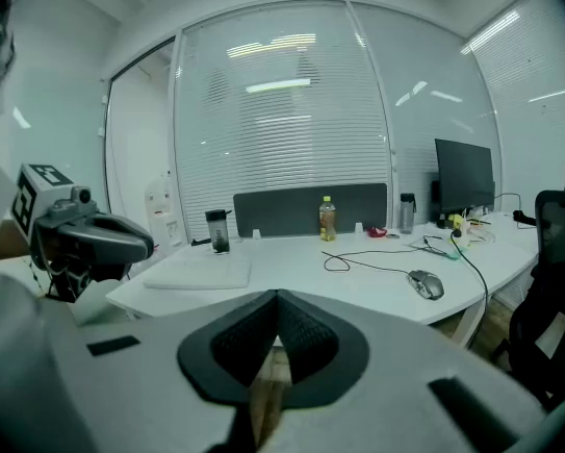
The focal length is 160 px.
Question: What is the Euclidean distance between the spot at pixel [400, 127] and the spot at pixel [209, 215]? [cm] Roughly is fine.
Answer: I'd say 109 centimetres.

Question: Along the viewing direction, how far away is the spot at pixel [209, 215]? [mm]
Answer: It's about 644 millimetres away.

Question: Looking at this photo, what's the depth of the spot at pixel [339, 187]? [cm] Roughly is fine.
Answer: Roughly 74 centimetres.

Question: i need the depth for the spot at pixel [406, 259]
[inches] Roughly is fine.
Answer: The spot at pixel [406, 259] sits about 18 inches away.

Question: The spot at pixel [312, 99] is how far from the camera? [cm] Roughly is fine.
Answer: The depth is 67 centimetres.

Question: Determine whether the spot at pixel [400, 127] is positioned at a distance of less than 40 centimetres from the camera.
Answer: Nope.

